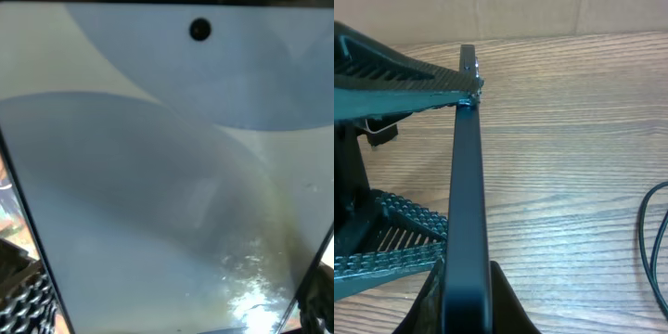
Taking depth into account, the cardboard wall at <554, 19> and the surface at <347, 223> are 40.7 centimetres apart.
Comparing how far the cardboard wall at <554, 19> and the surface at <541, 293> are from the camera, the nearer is the surface at <541, 293>.
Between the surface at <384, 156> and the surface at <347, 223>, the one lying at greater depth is the surface at <384, 156>.
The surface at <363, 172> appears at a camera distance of 17.1 centimetres.
